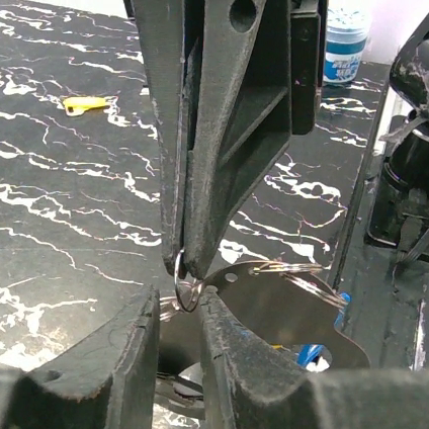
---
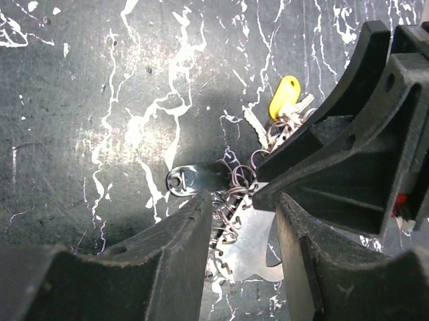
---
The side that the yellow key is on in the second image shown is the right.
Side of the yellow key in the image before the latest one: left.
